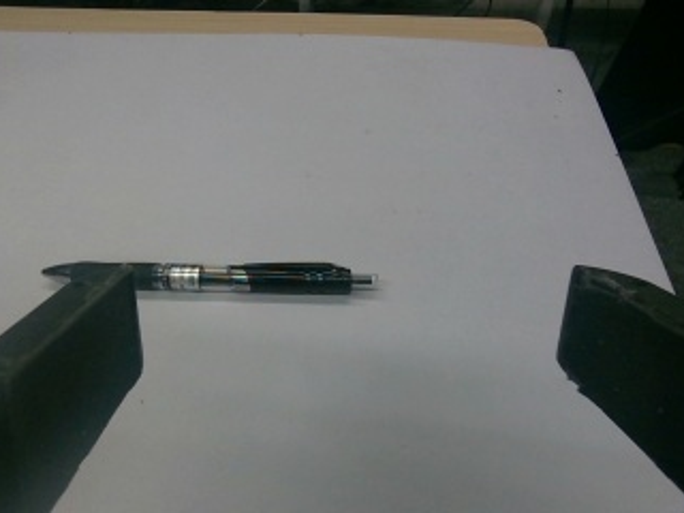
Q1. Compute the norm of the vector from the surface at (137, 464) to the thin black pen located at (216, 278). I need it in millimetres. Number only.
A1. 76

Q2. Estimate the distance from the camera to the thin black pen located at (216, 278). I need it in millimetres. Number only.
A2. 195

Q3. Estimate the distance from the camera to the surface at (526, 486). I need it in millimetres. Number only.
A3. 154

Q4. Give me the depth of the surface at (52, 214). I need it in millimetres. Number only.
A4. 232

Q5. Looking at this photo, would you say the surface at (199, 148) is nearer to the camera than the surface at (195, 377)?
A5. no

Q6. I'm wondering how far the surface at (52, 214) is from the surface at (526, 486). I need it in millimetres. Number only.
A6. 245

Q7. Range to the surface at (494, 426)? I need it in millimetres. Number only.
A7. 167

Q8. How far does the camera sit from the surface at (276, 486)? I need it in millimetres. Number only.
A8. 152

